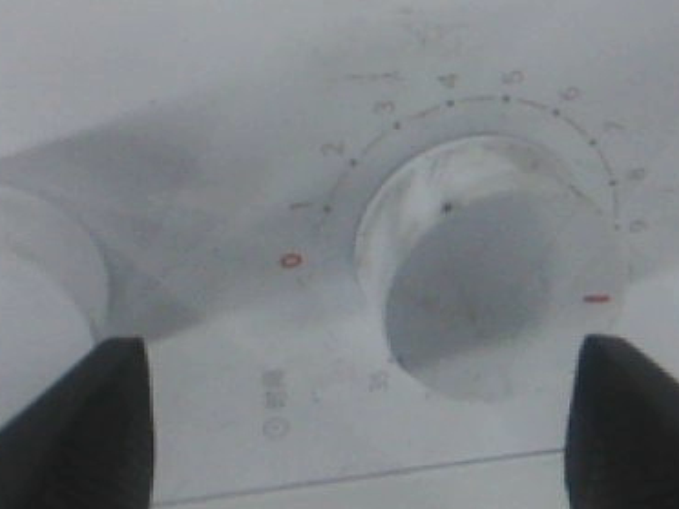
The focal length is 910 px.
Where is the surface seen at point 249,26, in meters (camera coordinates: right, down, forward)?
(-0.012, -0.031, 0.120)

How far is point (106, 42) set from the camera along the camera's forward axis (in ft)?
0.389

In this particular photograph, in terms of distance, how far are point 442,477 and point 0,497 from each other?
0.102 meters

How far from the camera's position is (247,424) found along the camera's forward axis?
0.511 feet

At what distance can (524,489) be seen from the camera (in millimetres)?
175

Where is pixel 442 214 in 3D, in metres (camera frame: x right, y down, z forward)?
(0.014, -0.005, 0.122)

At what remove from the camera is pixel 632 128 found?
0.138 m

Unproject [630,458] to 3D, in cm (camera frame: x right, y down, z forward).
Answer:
(3.1, 2.2, 10.1)

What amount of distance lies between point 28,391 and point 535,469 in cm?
9.4

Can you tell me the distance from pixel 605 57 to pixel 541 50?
0.033 ft

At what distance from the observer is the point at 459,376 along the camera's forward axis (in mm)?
137

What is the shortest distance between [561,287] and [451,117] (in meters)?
0.029

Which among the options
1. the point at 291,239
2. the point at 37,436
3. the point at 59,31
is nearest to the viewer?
the point at 37,436

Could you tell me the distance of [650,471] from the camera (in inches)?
3.81

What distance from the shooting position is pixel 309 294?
0.144m

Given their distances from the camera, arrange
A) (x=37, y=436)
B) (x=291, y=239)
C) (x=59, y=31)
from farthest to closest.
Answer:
(x=291, y=239)
(x=59, y=31)
(x=37, y=436)

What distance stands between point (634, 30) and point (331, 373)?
0.236 feet

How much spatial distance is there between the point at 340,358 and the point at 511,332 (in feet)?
0.102

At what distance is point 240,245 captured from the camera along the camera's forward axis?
0.137 metres

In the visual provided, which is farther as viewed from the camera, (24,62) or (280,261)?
(280,261)

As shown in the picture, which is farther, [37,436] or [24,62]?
[24,62]

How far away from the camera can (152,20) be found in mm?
118

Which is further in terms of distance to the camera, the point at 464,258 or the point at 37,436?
the point at 464,258
